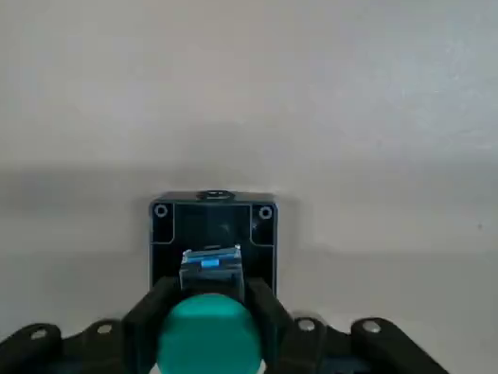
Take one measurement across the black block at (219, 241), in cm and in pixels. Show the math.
Real span ≈ 7.1 cm
Endpoints: (150, 240), (277, 242)
Span in pixels = √((277 - 150)² + (242 - 240)²) = 127 px
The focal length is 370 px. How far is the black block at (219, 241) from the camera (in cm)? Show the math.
Distance = focal length × real span / span in pixels = 370 × 7.1 / 127 = 20.7 cm
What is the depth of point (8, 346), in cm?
10.0
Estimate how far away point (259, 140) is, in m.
0.234
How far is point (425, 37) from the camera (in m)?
0.223
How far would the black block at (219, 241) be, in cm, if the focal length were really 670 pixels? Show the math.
Distance = focal length × real span / span in pixels = 670 × 7.1 / 127 = 37.5 cm
